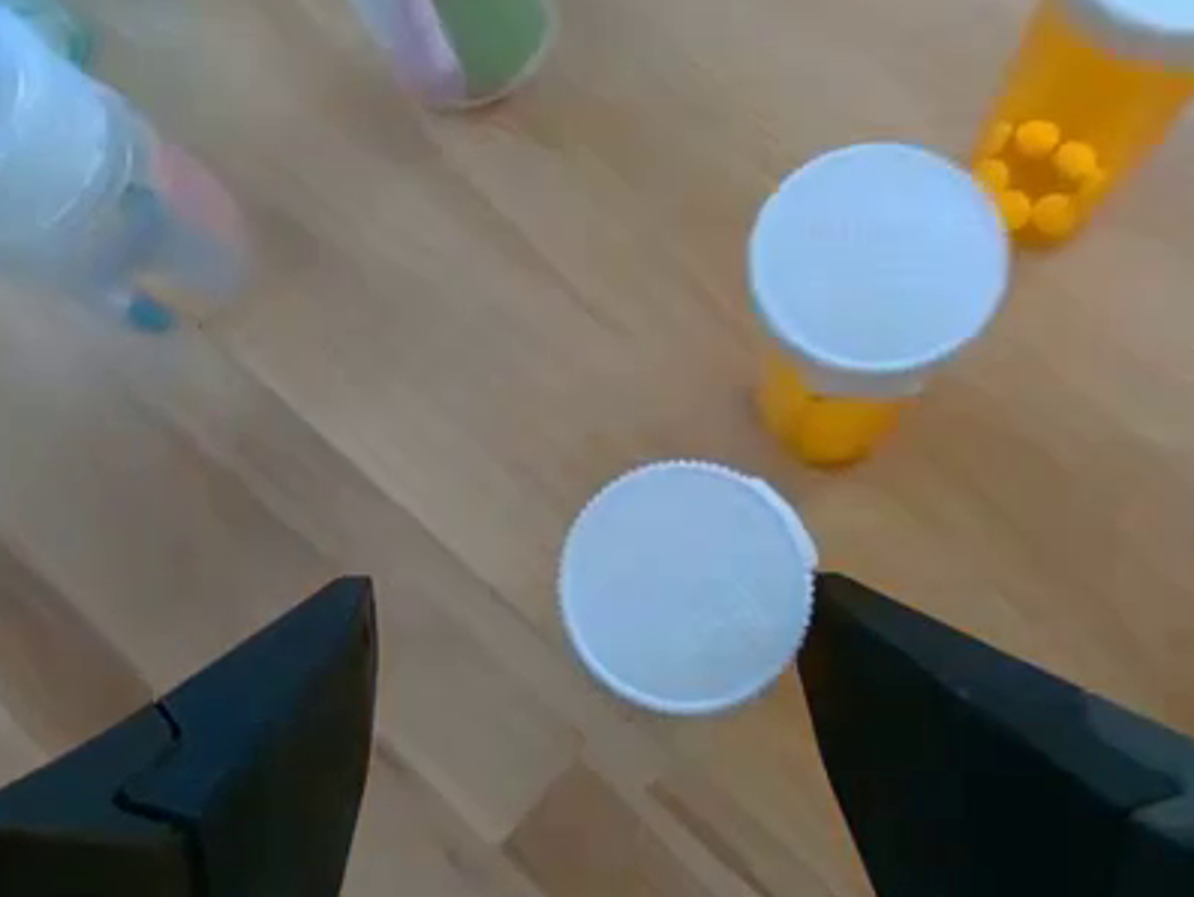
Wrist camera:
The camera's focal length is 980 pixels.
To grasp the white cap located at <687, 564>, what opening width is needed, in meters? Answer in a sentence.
The white cap located at <687, 564> is roughly 0.025 m across.

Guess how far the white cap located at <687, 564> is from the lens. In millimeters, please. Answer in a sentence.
In camera coordinates, the white cap located at <687, 564> has a depth of 99 mm.

